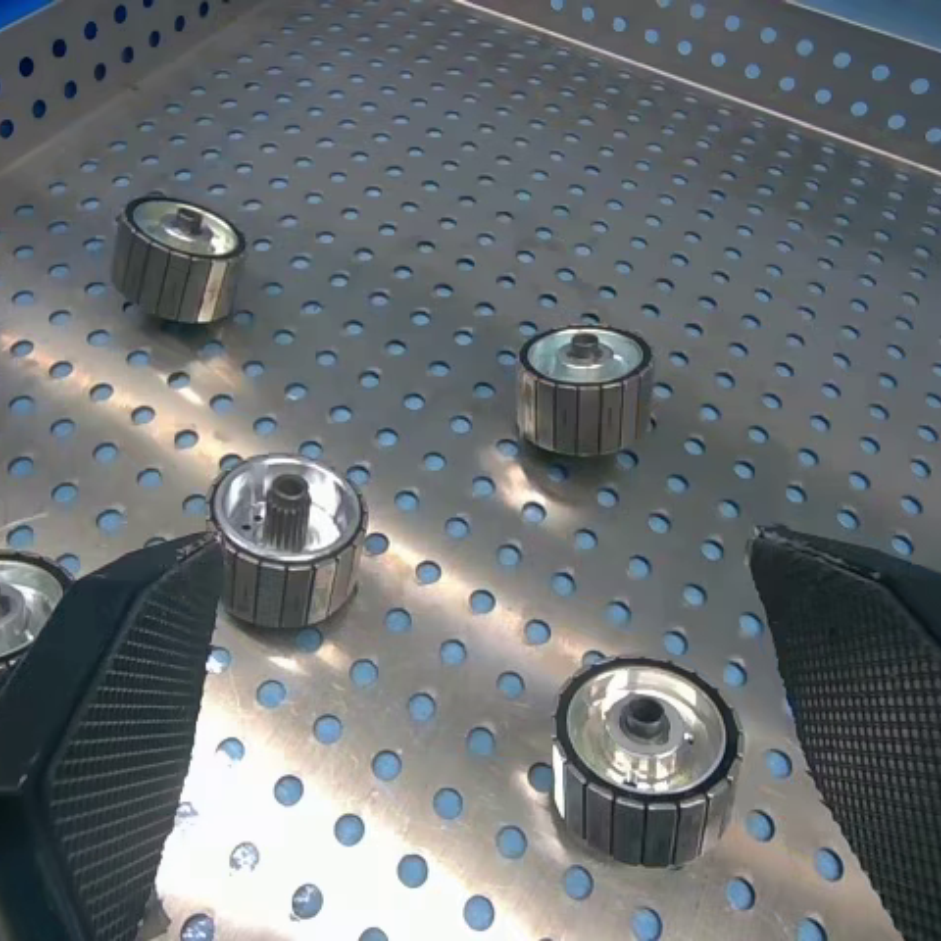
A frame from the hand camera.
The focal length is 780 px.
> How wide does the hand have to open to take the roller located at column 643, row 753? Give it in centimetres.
Best guess: 3.7 cm.
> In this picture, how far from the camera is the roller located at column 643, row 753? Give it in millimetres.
The roller located at column 643, row 753 sits about 163 mm away.
